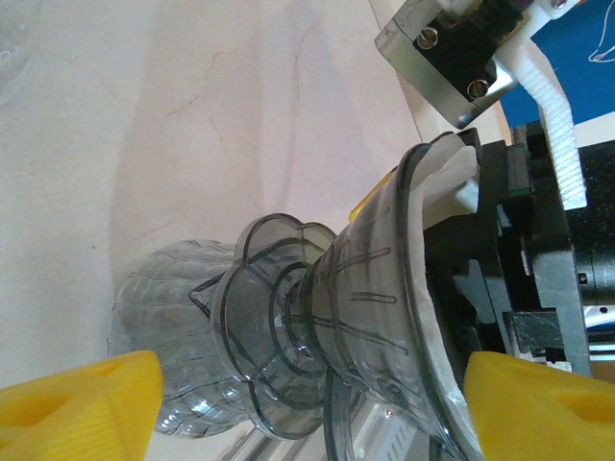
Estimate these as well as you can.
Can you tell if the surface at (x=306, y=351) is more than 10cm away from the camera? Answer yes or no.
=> Yes
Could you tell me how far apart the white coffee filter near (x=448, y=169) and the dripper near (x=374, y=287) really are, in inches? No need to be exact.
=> 2in
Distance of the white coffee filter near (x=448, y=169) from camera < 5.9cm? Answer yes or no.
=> No
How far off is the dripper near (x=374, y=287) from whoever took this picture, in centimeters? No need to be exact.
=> 10cm
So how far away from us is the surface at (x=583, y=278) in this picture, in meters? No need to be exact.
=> 0.12m
